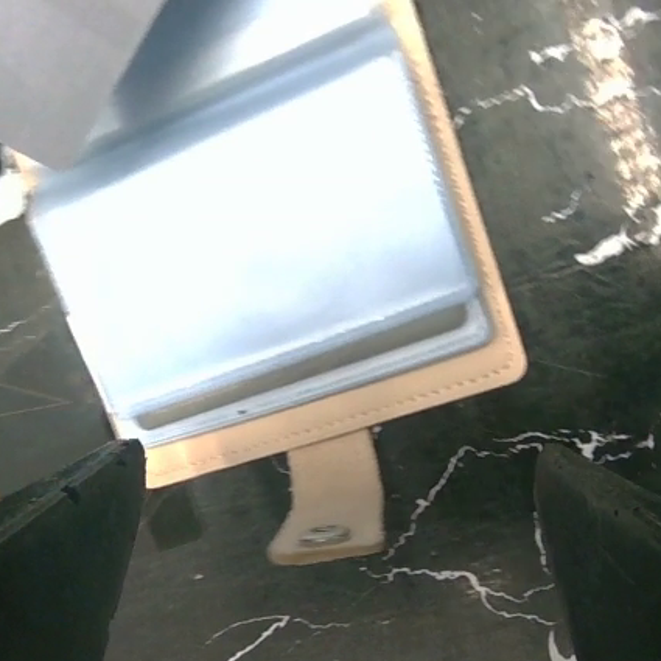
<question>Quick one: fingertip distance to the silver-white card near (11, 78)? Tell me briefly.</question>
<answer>0.100 m in a straight line.</answer>
